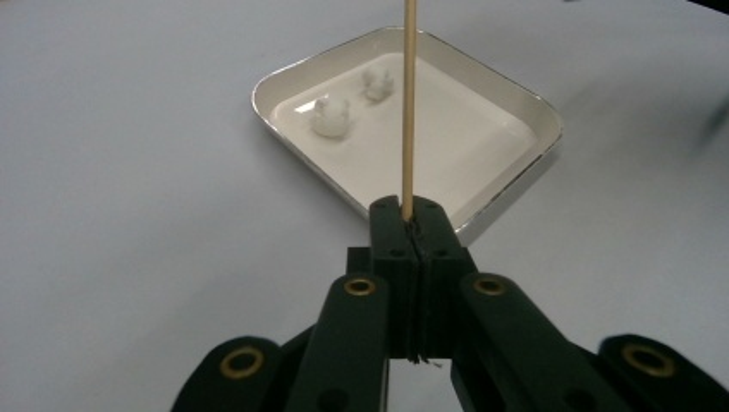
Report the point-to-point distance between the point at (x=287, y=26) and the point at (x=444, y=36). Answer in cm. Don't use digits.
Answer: Thirteen centimetres.
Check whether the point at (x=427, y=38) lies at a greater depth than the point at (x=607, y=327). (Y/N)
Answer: Y.
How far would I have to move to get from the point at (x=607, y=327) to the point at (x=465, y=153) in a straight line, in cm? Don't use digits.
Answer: Twelve centimetres.
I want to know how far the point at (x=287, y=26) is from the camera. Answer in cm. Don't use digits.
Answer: Thirty centimetres.
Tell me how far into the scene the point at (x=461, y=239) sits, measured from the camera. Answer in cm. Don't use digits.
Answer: Nineteen centimetres.
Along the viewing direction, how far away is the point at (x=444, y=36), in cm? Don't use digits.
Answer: Thirty-one centimetres.
